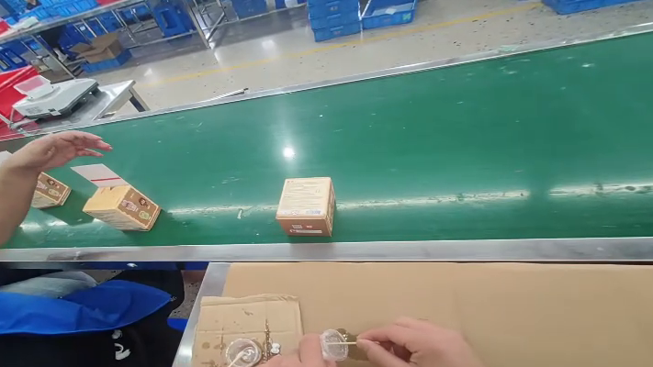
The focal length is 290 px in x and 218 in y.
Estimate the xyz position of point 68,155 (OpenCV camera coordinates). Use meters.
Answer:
(-0.444, -0.070, 0.446)

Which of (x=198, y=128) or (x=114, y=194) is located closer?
(x=114, y=194)

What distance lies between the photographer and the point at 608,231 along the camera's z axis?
0.45 metres

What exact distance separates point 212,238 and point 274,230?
0.12 m

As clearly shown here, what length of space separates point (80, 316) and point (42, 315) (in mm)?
66

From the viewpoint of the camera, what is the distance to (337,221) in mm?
486

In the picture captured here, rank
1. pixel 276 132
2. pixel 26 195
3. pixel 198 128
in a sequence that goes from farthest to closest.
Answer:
pixel 198 128, pixel 276 132, pixel 26 195

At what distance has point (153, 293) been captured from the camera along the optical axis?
605mm

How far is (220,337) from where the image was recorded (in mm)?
328

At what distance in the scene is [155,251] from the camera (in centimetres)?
47.9

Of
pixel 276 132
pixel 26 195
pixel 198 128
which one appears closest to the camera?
pixel 26 195

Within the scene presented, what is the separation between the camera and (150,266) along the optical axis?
61.4 cm

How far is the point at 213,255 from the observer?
0.45 meters

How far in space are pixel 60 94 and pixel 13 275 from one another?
88.4 cm

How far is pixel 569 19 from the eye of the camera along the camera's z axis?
8.164ft

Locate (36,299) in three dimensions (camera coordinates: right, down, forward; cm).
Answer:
(-51.7, 27.2, 40.3)

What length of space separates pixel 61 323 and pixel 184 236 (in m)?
0.29

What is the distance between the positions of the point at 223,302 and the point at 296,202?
21.7 centimetres

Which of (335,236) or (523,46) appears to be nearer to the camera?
(335,236)

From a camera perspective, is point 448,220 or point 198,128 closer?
point 448,220

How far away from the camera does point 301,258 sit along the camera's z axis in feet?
1.39

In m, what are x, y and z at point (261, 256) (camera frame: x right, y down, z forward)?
(-0.100, 0.151, 0.436)

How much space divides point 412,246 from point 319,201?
6.02 inches
